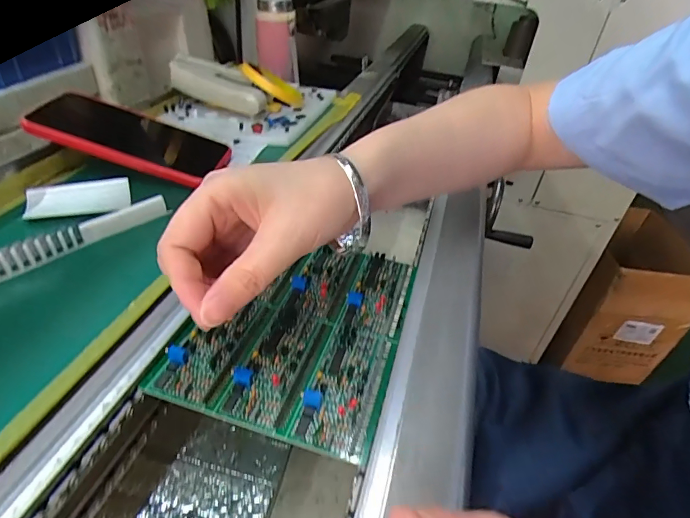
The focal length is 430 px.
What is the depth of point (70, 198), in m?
0.34
